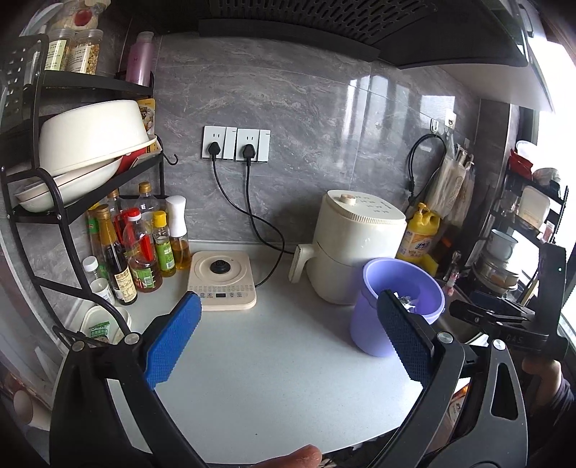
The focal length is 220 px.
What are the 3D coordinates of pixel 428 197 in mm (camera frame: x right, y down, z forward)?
(508, -120, 679)

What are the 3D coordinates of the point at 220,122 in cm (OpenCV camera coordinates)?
(-16.7, -27.2, 49.2)

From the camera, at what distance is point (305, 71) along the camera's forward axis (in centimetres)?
46.2

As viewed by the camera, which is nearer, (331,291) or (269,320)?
(269,320)

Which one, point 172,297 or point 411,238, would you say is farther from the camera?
point 411,238

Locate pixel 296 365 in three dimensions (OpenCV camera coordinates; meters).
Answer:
(0.017, 0.263, 0.377)

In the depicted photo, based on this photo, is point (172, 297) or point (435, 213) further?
point (435, 213)

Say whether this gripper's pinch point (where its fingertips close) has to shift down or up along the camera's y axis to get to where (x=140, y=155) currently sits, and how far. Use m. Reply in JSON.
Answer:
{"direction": "up", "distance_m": 0.179}

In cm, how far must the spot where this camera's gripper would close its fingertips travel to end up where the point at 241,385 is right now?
31.9

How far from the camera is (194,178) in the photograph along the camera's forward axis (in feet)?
1.787

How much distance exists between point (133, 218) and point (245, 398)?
424 millimetres

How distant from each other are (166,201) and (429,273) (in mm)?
897

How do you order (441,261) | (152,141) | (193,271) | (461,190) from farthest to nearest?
(441,261) → (461,190) → (193,271) → (152,141)

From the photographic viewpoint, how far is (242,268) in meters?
0.587

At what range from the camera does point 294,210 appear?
647mm

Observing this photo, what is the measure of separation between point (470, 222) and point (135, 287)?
45.36 inches

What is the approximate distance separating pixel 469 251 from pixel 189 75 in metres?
1.105

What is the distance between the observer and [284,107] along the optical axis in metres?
0.503

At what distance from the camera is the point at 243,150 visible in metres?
0.528

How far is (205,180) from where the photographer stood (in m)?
0.554

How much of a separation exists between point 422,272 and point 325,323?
0.840 feet

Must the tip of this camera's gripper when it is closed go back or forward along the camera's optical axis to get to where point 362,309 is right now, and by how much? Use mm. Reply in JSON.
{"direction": "forward", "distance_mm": 272}

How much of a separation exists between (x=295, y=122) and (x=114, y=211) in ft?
1.684

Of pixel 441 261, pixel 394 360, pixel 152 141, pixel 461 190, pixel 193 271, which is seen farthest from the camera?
pixel 441 261

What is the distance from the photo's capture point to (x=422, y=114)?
1.844ft

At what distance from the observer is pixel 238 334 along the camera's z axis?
425 mm

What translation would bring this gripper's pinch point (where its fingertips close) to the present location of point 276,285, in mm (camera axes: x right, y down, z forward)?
(-29, 111, 455)
